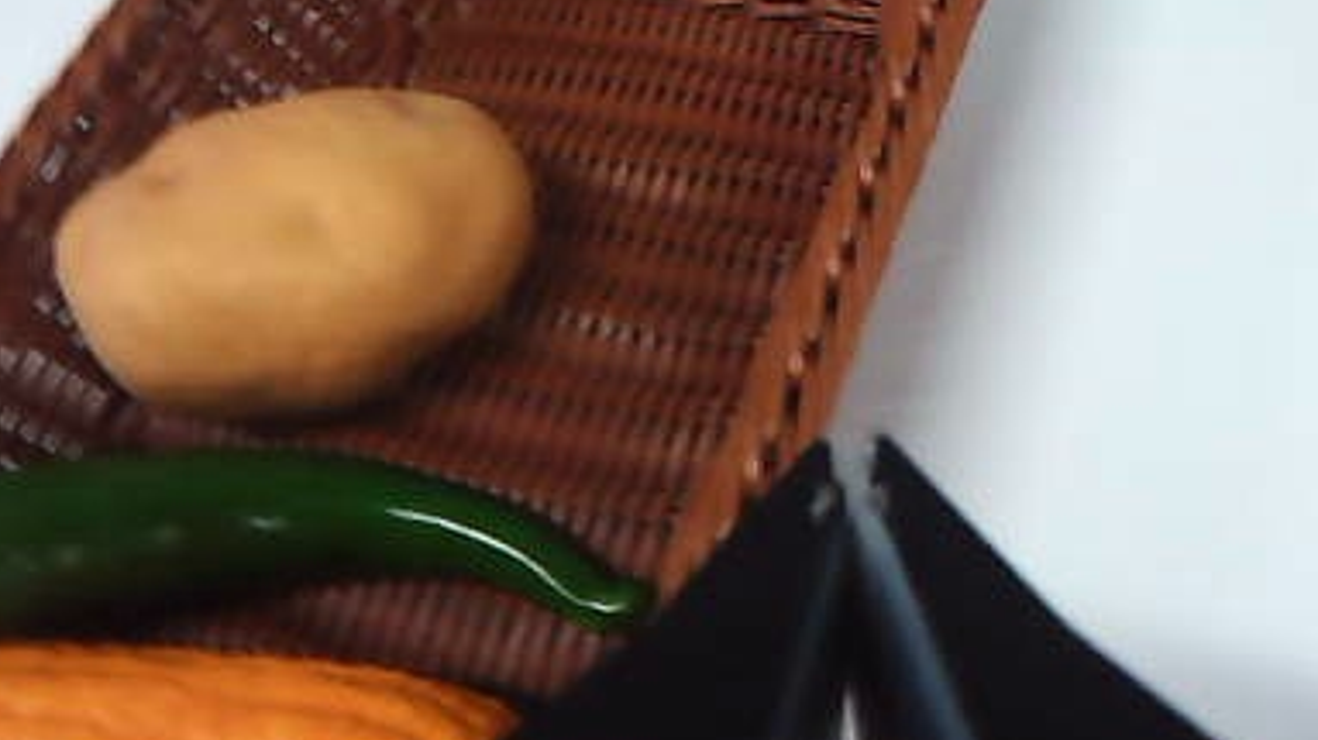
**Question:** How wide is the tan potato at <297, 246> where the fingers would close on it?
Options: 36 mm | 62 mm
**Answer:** 62 mm

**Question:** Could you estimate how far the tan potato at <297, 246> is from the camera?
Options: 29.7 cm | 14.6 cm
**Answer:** 29.7 cm

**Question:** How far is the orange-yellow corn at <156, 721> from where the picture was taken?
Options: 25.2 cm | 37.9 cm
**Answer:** 25.2 cm

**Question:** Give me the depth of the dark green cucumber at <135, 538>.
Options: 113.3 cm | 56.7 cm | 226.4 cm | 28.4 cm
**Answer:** 28.4 cm

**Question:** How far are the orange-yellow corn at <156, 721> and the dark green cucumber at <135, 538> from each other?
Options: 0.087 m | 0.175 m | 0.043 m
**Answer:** 0.043 m

